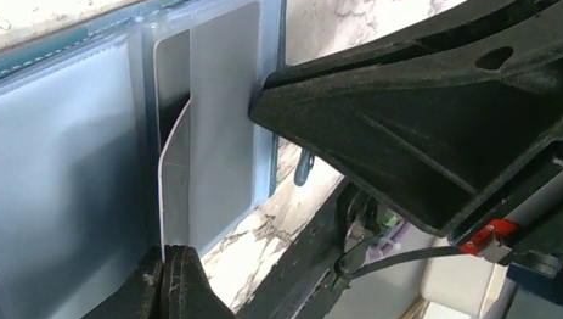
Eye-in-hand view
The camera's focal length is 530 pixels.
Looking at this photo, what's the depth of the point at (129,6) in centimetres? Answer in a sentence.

The picture puts the point at (129,6) at a depth of 14.0 centimeters.

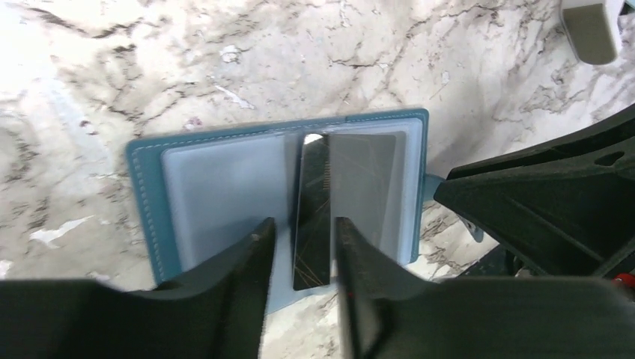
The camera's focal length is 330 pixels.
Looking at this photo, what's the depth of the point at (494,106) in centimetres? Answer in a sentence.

The picture puts the point at (494,106) at a depth of 22.8 centimeters.

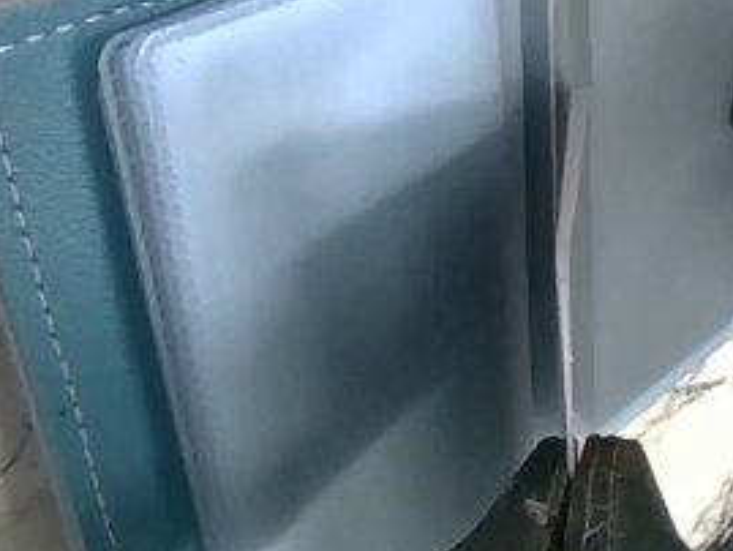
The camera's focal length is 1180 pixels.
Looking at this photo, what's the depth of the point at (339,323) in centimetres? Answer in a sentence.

The picture puts the point at (339,323) at a depth of 15.2 centimeters.

